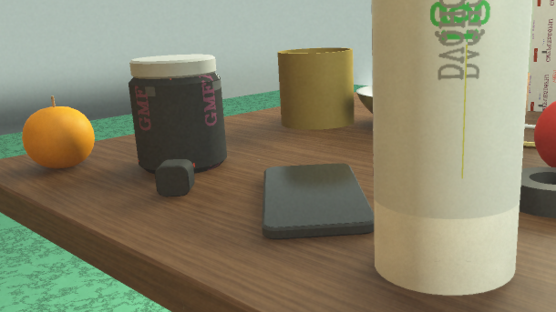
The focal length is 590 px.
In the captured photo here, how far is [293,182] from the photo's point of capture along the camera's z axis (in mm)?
464

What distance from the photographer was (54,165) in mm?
566

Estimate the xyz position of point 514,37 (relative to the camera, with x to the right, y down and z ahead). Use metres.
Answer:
(0.106, -0.053, 0.261)

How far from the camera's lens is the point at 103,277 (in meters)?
1.932

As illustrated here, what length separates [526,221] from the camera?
374 mm

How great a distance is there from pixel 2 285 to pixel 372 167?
174.6 cm

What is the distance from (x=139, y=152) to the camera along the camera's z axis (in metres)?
0.543

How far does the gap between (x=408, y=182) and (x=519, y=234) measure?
4.68 inches

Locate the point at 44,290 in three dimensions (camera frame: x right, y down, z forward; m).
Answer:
(-0.720, 0.418, 1.868)

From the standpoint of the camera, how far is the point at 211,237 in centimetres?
38.1

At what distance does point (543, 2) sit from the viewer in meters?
0.713

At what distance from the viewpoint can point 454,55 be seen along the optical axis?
0.257 m
